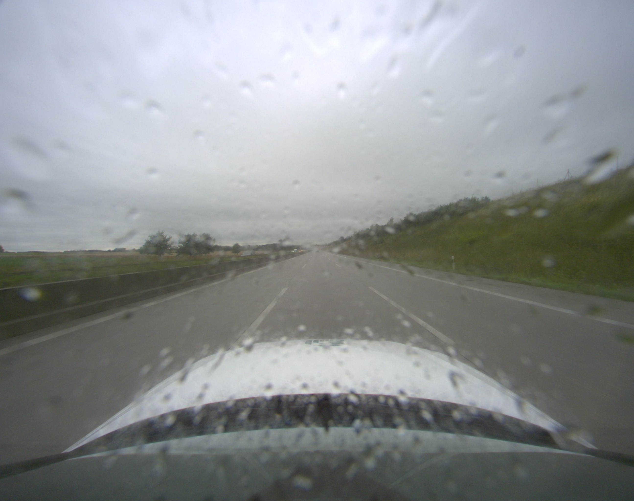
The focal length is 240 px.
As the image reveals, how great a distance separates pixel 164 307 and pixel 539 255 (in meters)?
19.8

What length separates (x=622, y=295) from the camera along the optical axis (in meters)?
6.97

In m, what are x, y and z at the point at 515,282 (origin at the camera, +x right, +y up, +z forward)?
(8.63, -1.47, 10.54)

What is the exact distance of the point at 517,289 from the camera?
873cm

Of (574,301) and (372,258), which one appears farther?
(372,258)

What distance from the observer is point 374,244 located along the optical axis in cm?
7081

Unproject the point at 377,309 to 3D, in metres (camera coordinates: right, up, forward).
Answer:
(1.44, -1.52, 6.04)

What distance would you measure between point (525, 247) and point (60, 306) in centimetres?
2311

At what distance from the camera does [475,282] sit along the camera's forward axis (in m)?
10.7

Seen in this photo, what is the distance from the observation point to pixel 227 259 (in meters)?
19.0

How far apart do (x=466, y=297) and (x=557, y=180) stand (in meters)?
33.9

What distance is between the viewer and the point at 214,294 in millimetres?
8323

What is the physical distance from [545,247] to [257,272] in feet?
64.3

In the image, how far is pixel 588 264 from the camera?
11.5 meters

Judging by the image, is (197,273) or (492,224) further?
(492,224)

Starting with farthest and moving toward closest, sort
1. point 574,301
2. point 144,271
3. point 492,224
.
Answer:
point 492,224 → point 144,271 → point 574,301

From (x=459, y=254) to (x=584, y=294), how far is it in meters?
15.6

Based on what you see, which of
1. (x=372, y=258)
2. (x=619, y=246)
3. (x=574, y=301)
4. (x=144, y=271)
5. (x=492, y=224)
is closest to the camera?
(x=574, y=301)

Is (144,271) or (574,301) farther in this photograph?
(144,271)

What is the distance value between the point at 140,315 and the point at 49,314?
1.55 metres

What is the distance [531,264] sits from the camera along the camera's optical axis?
561 inches

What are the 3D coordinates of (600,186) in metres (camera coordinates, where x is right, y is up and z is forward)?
(24.54, 5.47, 20.84)

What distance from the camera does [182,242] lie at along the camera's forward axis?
229ft
